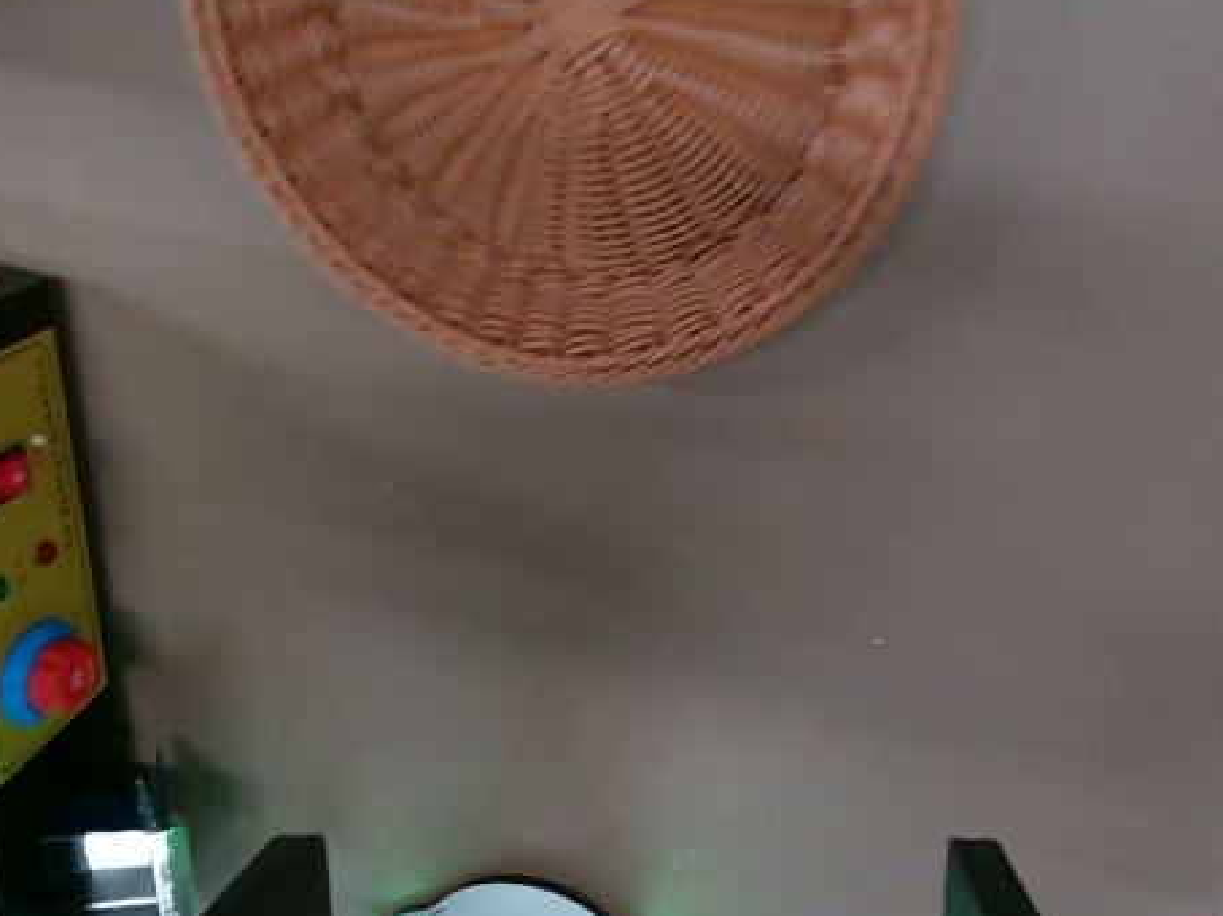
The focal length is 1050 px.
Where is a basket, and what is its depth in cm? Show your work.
Location: (572, 90)
Endpoints: (224, 119), (936, 119)
Size in pixels = 936 - 224 = 712 px
True size ≈ 28.1 cm
Distance from the camera = focal length · true size / size in pixels = 1050 · 28.1 / 712 = 41.4 cm
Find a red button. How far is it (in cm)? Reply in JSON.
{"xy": [65, 674], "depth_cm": 54.8}
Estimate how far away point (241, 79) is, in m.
0.415
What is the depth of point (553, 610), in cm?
57.6
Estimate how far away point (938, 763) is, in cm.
59.1
